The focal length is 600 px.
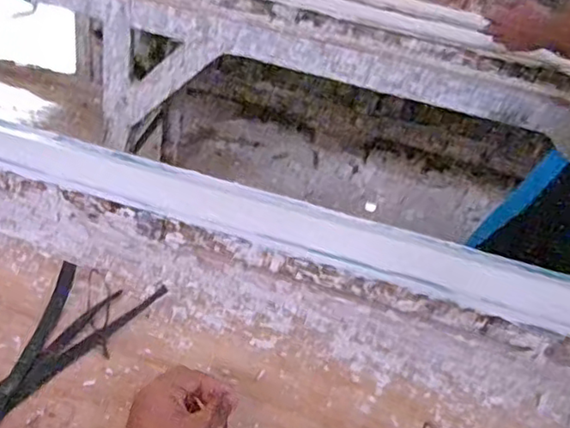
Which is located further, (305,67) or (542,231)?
(305,67)

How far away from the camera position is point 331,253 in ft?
2.326

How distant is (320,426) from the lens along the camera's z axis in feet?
1.844

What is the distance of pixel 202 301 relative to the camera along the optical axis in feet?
2.164

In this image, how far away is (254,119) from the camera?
8.728 feet

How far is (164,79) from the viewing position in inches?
61.94

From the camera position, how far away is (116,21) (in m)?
1.517

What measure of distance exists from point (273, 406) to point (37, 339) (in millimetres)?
244

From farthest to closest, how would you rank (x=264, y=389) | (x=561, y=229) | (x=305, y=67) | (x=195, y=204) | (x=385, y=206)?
1. (x=385, y=206)
2. (x=305, y=67)
3. (x=561, y=229)
4. (x=195, y=204)
5. (x=264, y=389)

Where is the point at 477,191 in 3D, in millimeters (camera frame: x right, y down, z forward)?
(730, -71, 2579)

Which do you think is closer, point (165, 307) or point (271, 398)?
point (271, 398)

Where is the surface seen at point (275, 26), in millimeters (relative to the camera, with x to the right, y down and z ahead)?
(-34, -428, 1491)

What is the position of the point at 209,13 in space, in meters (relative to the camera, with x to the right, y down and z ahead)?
(-0.189, -0.470, 1.499)

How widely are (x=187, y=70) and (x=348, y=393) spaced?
3.712 ft

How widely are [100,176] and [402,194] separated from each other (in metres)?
1.967

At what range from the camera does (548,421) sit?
2.089ft

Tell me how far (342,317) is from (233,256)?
14.6 centimetres

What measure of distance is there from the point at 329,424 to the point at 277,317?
0.141m

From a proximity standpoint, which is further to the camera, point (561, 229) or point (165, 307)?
point (561, 229)

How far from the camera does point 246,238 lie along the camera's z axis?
69.8cm

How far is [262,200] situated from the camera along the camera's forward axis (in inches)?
29.04

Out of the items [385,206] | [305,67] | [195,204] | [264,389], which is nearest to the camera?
[264,389]

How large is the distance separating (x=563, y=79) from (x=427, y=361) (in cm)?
96.3
